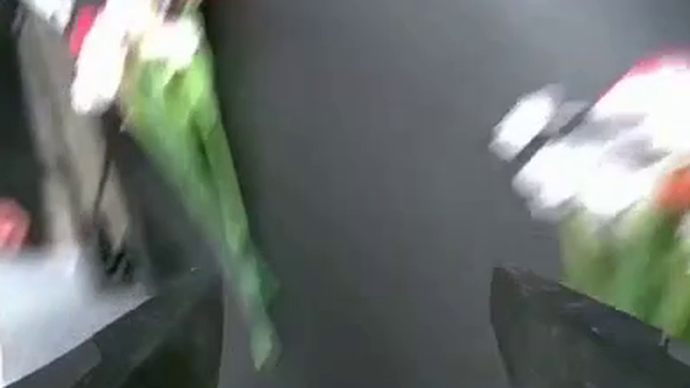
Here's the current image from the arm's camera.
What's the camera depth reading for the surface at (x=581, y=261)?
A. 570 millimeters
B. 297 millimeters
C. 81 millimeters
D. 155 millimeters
B. 297 millimeters
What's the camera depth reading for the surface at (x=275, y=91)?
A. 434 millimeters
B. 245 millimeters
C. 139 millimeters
A. 434 millimeters
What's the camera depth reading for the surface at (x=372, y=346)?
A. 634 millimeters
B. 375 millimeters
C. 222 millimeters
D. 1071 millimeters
B. 375 millimeters
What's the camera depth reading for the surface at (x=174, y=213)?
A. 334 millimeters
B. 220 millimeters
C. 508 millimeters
C. 508 millimeters
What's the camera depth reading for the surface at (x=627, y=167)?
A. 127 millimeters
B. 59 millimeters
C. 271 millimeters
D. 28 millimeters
C. 271 millimeters
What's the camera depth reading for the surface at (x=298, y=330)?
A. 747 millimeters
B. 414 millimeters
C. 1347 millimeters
B. 414 millimeters
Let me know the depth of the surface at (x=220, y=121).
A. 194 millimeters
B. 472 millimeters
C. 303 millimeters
B. 472 millimeters
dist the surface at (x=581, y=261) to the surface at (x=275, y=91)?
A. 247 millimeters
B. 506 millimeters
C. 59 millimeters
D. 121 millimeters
A. 247 millimeters
